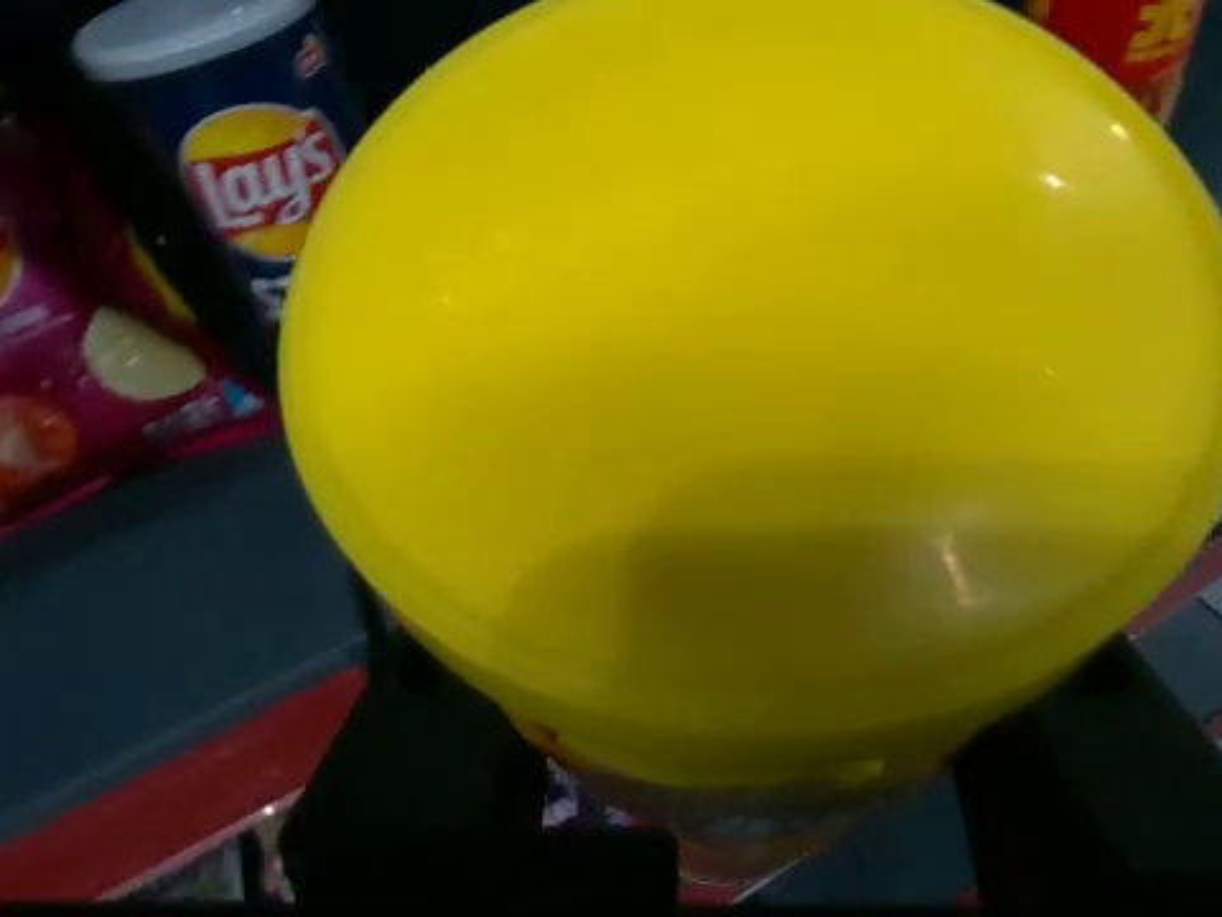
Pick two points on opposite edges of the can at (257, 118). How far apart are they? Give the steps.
Actual size ~ 5.9 cm
Edge pixels: (179, 175), (333, 65)
Apparent size = sqrt((333 - 179)**2 + (175 - 65)**2) = 189 px
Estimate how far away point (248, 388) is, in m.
0.43
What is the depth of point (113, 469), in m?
0.42
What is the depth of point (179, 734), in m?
0.31
